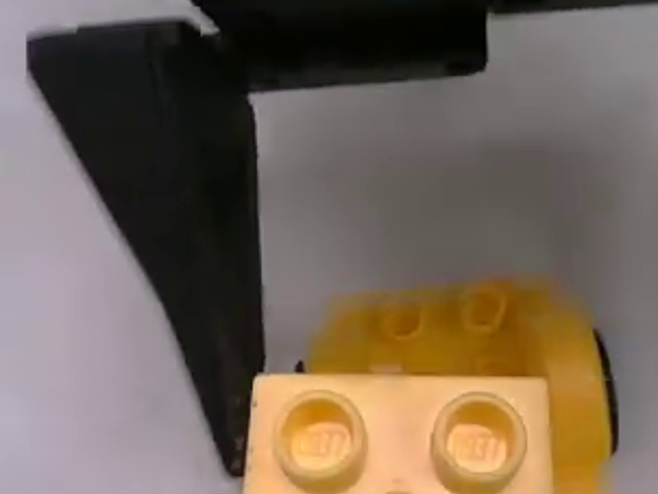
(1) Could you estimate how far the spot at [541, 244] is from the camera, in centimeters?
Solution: Approx. 20.2 centimeters.
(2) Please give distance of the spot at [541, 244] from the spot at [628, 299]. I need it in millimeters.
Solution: Approx. 24 millimeters.
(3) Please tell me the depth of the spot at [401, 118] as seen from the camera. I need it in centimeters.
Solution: Approx. 22.9 centimeters.
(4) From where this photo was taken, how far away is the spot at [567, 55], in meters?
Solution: Approx. 0.233 meters.
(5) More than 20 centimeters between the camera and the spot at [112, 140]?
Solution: No.
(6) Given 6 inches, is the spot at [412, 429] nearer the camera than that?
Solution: Yes.
